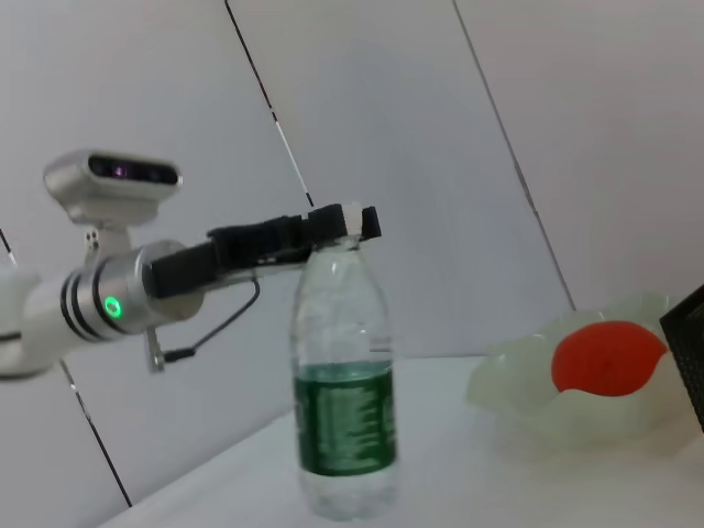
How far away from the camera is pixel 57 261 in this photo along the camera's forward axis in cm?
90.5

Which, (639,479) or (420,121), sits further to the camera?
(420,121)

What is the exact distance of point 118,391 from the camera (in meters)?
0.94

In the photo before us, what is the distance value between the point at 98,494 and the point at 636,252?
749 millimetres

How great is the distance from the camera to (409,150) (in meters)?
0.80

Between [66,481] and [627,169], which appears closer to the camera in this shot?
[627,169]

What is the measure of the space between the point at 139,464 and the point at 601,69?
0.78m

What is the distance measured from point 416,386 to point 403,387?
2.3cm

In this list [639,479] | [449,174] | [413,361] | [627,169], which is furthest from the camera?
[413,361]

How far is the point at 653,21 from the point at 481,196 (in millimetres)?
259

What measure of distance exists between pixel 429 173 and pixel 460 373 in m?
0.25

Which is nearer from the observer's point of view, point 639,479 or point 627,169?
point 639,479

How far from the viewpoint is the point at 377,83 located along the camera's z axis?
799 millimetres

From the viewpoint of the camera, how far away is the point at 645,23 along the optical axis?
52.5 centimetres

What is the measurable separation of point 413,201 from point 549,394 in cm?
33.1

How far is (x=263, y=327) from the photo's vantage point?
1.01 metres

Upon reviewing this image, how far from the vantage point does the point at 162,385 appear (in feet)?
3.14

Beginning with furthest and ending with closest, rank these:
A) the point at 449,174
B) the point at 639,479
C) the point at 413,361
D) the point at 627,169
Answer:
the point at 413,361 → the point at 449,174 → the point at 627,169 → the point at 639,479

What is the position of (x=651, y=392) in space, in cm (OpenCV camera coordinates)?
(19.8, 8.6, 45.6)

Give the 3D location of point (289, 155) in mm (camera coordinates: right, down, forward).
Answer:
(-108, -171, 1031)

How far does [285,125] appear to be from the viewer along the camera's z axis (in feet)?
3.28

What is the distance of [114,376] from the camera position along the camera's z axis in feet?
3.06

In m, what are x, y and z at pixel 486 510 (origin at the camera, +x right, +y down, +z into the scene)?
(0.090, 0.174, 0.475)
